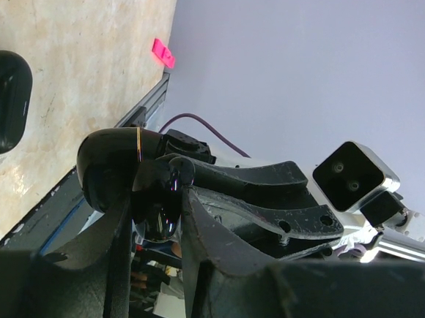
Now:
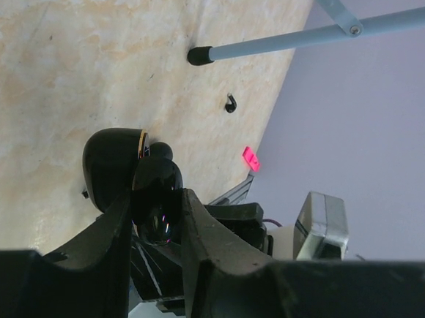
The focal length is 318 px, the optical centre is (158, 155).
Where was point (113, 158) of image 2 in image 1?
moved
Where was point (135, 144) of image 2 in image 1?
moved
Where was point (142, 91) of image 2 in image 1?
out of view
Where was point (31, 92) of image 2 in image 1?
out of view
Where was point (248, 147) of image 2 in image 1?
[157, 39]
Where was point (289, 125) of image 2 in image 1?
[200, 4]
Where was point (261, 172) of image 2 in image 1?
[178, 68]
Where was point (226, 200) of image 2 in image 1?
[143, 109]
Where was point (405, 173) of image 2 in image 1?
[324, 42]
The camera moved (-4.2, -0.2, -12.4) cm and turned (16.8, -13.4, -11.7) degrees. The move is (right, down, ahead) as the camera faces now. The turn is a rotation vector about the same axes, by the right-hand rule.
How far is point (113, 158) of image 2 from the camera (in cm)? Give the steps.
Same point in image 1: it moved, so can't triangulate
Depth: about 13.9 cm
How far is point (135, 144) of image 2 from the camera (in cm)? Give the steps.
Same point in image 1: it moved, so can't triangulate
Depth: about 14.0 cm
